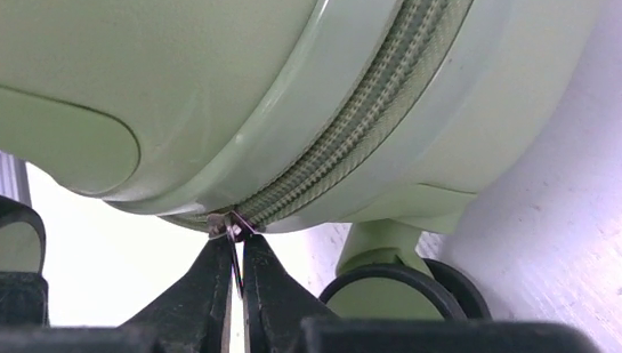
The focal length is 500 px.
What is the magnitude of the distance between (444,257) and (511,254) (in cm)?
2.7

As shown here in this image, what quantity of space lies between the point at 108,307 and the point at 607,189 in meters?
0.36

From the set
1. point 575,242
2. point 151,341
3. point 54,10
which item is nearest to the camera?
point 151,341

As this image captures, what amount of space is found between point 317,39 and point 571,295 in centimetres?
12.9

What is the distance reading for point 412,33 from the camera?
0.11 m

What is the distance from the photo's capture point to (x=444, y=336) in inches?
1.35

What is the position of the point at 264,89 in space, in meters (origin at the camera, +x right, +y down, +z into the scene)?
(-0.011, -0.019, 0.109)

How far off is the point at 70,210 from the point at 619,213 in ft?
1.52

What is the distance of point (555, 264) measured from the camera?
180 mm

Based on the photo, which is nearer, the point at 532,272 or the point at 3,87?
the point at 3,87

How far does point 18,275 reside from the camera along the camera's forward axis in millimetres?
88

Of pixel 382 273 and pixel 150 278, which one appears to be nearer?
pixel 382 273

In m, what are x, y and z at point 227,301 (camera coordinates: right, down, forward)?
(-0.015, 0.023, 0.090)

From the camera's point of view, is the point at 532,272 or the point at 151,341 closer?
the point at 151,341

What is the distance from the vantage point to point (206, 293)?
0.09m

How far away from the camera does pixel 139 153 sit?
0.11 m

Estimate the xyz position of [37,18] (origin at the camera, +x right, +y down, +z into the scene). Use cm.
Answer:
(-4.9, -2.8, 8.3)

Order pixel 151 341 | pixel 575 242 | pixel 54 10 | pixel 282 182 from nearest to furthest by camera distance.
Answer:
pixel 151 341 → pixel 54 10 → pixel 282 182 → pixel 575 242

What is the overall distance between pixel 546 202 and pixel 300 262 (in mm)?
119

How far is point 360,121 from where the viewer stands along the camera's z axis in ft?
0.39

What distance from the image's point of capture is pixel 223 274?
4.06 inches

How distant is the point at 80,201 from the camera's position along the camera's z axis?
0.46 metres

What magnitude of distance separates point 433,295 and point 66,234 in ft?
1.38
